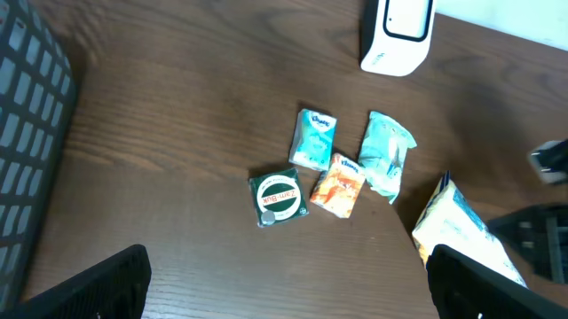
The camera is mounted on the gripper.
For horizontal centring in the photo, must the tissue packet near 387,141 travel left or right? Left.
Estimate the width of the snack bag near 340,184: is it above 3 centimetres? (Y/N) Y.
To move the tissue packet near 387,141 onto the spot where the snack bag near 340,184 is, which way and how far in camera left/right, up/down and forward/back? Left: 7.0 centimetres, then down: 5.8 centimetres, then back: 2.5 centimetres.
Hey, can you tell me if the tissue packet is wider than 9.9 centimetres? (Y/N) N.
